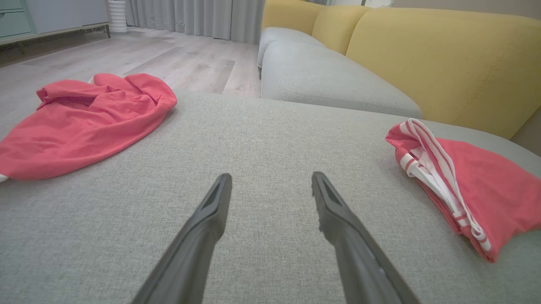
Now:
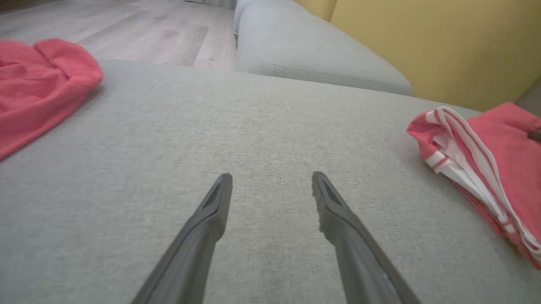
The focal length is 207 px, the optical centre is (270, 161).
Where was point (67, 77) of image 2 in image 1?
[154, 101]
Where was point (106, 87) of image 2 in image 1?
[177, 109]
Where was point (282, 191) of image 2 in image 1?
[309, 179]
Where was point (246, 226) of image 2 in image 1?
[285, 198]
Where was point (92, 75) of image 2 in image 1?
[170, 100]
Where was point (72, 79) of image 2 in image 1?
[160, 102]
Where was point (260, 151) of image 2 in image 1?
[291, 153]
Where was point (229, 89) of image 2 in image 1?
[265, 111]
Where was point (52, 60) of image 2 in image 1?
[142, 88]
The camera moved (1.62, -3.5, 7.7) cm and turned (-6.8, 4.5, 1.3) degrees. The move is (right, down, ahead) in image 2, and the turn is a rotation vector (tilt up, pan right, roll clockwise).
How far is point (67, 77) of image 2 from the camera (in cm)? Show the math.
Match in image 1: (154, 101)
Lens distortion: too large to triangulate
Estimated depth ~ 22.2 cm
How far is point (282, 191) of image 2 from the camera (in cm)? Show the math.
Match in image 1: (309, 179)
Lens distortion: small
Without the rotation = (309, 179) rotated by (6.8, -4.5, -1.3) degrees = (292, 154)
Shift in y = 154 - 191 = -37 px
Pixels from centre = 154 - 161 = -7 px
Depth = (focal length * move down - pixels from centre * move ahead) / shift = (207 * (-3.5) - (-7) * 7.7) / (-37) = (-724.5 - (-53.9)) / (-37) = -670.6 / (-37) = 18.1 cm
